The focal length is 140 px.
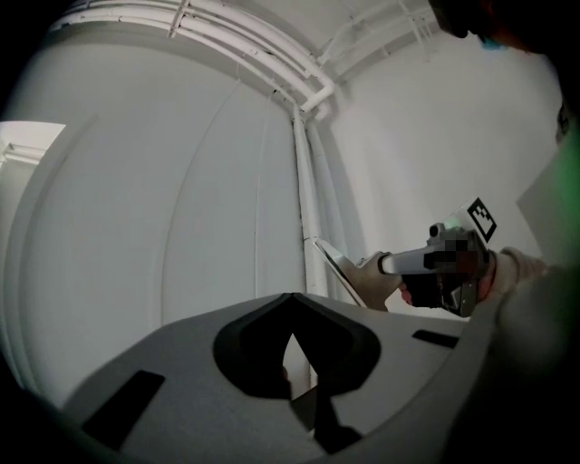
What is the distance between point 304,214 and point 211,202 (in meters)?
0.412

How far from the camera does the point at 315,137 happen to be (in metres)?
1.034

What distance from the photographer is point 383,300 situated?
0.146 m

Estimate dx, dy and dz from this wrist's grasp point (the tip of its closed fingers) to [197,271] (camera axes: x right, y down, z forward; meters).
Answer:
(-0.256, 0.055, 0.204)

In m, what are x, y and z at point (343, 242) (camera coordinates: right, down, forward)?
(0.286, 0.064, 0.718)

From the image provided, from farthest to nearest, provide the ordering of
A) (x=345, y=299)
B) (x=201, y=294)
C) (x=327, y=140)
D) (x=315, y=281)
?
(x=327, y=140) > (x=345, y=299) > (x=315, y=281) > (x=201, y=294)

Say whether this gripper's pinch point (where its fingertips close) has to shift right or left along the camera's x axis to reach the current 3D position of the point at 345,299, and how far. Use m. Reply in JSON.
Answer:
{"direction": "right", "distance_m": 0.268}

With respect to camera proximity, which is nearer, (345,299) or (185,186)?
(185,186)

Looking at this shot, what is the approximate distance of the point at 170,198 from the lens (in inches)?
12.13

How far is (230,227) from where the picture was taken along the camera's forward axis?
0.415 m

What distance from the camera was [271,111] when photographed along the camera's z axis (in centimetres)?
80.3

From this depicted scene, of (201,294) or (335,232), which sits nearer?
(201,294)

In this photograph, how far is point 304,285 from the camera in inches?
22.06

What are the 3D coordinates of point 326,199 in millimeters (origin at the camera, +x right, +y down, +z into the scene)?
(224, -193, 823)

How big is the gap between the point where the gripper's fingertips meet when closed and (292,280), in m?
0.436

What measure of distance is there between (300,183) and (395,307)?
0.927 m

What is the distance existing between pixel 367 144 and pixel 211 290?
4.434 ft

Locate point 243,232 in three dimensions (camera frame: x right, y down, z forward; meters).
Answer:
(-0.158, 0.006, 0.442)

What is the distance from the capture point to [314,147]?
1.002 meters

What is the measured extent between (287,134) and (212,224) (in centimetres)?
82.9

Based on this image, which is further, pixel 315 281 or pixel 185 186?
pixel 315 281

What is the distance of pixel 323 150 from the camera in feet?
3.221

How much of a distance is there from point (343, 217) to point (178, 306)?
104.5cm

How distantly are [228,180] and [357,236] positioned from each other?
85.3 cm

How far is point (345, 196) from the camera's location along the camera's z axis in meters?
1.008

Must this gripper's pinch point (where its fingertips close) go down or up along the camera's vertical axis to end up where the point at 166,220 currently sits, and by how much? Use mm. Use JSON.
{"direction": "up", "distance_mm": 80}

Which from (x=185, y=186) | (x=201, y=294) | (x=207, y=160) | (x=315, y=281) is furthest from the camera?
(x=315, y=281)
